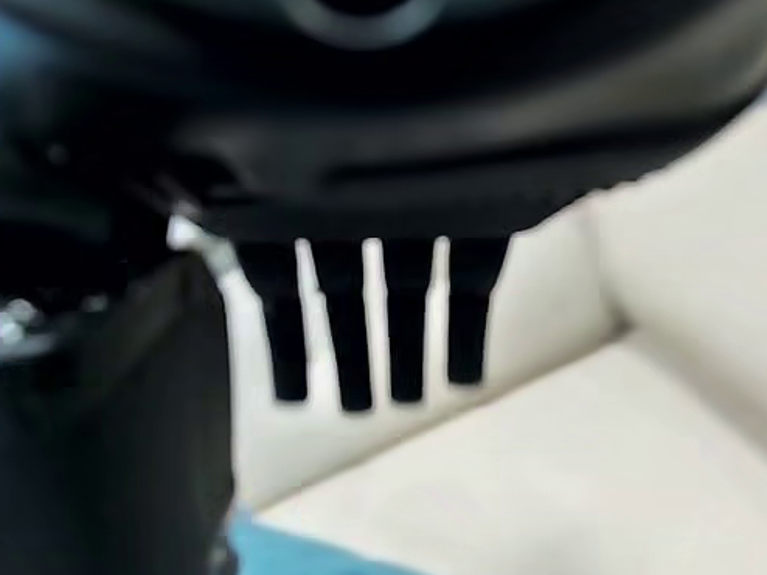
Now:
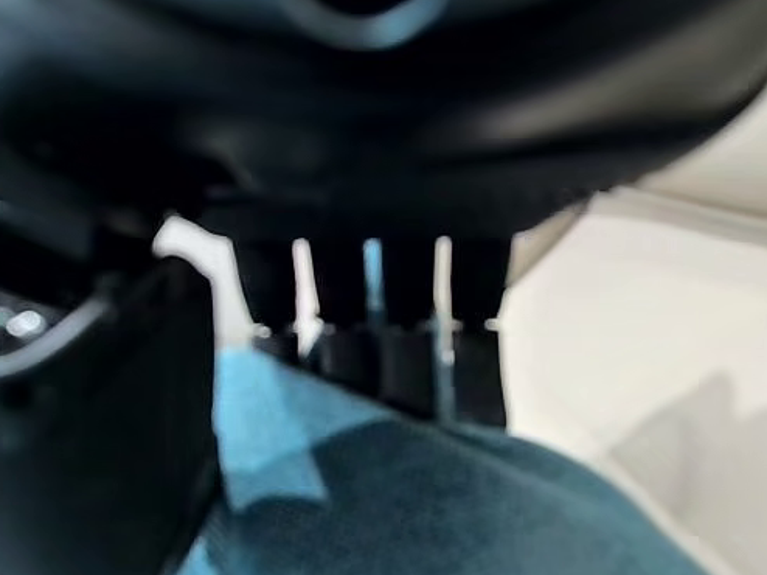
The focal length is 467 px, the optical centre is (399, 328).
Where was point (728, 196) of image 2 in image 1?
[711, 373]
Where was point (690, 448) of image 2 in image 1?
[591, 565]
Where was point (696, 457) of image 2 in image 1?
[592, 574]
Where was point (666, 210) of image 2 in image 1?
[666, 361]
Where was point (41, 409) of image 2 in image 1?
on the gripper
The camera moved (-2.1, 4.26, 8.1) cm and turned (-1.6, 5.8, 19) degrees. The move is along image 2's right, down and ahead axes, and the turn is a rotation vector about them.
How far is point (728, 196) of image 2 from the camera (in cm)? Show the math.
Same point in image 1: (711, 373)
Lens distortion: small
Without the rotation = (711, 373) rotated by (1.6, -5.8, -19) degrees = (643, 267)
Disparity in x = 643 - 728 = -85 px
Pixels from centre = 643 - 399 = 244 px
Depth = (focal length · move right - pixels from centre · move ahead) / disparity = (467 · (-2.1) - 244 · 8.1) / (-85) = (-980.7 - 1976.4) / (-85) = -2957.1 / (-85) = 34.8 cm
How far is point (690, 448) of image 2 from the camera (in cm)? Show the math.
Same point in image 1: (591, 565)
Lens distortion: small
Without the rotation = (591, 565) rotated by (1.6, -5.8, -19) degrees = (597, 476)
Disparity in x = 597 - 690 = -93 px
Pixels from centre = 597 - 399 = 198 px
Depth = (focal length · move right - pixels from centre · move ahead) / disparity = (467 · (-2.1) - 198 · 8.1) / (-93) = (-980.7 - 1603.8) / (-93) = -2584.5 / (-93) = 27.8 cm
